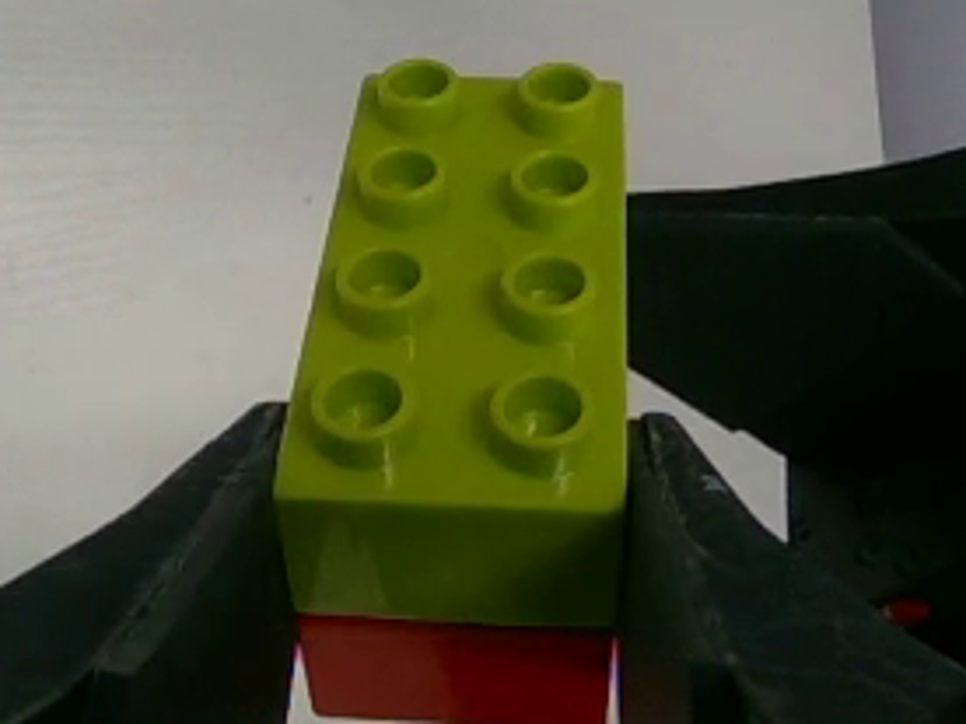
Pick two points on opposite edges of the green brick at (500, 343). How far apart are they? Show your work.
True size ~ 3.1 cm
Endpoints: (306, 339), (624, 347)
Size in pixels = sqrt((624 - 306)**2 + (347 - 339)**2) = 318 px
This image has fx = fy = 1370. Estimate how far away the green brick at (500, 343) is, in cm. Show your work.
Distance from the camera = focal length * true size / size in pixels = 1370 * 3.1 / 318 = 13.4 cm
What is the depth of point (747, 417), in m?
0.242
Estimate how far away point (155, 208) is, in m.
0.382
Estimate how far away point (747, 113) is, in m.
0.617
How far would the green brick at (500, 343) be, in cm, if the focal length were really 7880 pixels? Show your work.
Distance from the camera = focal length * true size / size in pixels = 7880 * 3.1 / 318 = 76.8 cm
